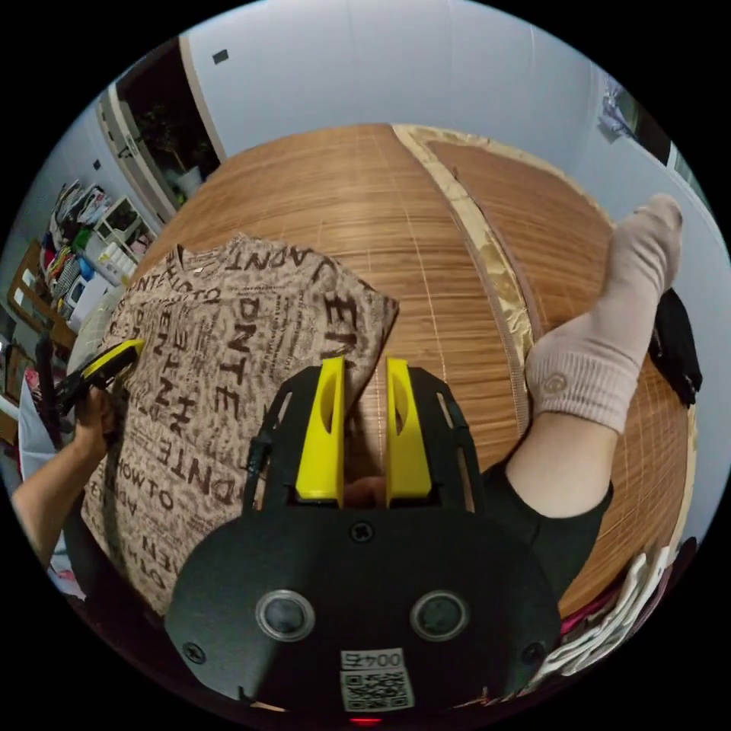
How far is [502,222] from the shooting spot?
10.59 inches

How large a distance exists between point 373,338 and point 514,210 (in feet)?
1.35

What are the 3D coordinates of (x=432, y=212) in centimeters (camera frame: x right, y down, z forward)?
(10.4, -25.3, 27.6)

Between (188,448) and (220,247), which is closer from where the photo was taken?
(188,448)

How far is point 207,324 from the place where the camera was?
22.1 cm

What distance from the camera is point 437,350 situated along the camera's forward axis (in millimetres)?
205

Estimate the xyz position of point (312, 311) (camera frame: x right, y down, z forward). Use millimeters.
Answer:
(-57, -62, 209)

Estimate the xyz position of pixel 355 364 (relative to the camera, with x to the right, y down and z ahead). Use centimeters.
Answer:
(-1.1, -0.7, 18.7)

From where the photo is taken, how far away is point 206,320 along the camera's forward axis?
222mm

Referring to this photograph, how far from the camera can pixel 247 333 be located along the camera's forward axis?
0.22 meters

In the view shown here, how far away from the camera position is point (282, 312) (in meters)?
0.21

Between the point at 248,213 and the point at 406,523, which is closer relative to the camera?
the point at 406,523

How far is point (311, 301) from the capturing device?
210 millimetres

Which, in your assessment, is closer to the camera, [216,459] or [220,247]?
[216,459]

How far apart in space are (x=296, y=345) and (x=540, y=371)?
0.24 metres

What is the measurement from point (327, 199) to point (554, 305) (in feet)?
1.33

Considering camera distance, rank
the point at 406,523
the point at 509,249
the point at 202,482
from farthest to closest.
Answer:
the point at 509,249 > the point at 202,482 > the point at 406,523

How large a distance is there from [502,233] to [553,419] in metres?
0.29

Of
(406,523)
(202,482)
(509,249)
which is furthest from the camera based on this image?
(509,249)

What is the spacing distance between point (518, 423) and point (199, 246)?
1.944ft

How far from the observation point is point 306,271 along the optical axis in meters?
0.23

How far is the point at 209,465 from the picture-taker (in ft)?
0.58

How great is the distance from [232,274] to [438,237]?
301 millimetres
